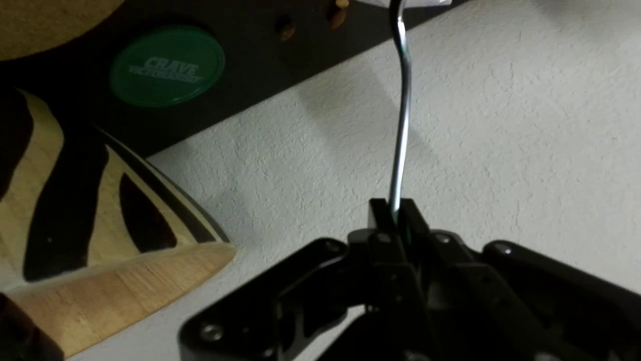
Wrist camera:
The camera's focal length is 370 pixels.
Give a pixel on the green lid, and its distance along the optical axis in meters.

(167, 67), 0.281 metres

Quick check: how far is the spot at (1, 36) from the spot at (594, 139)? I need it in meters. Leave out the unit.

0.505

